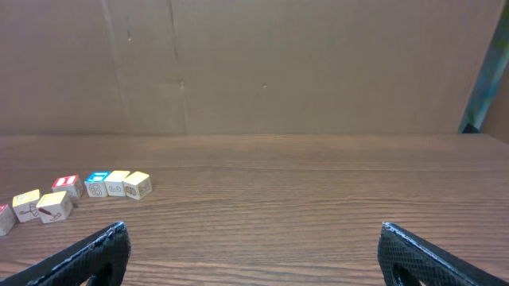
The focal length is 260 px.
As the wrist camera sees it, which direction, left or right, brings the gripper toward contact with the pale block at 56,205?
left
From the wrist camera's view, which side of the pale block at 56,205 faces toward the gripper: right or left?
right
Suppose a half-photo thumbnail must exclude the wooden block at 25,201. Which half, left or right, should it show?
right
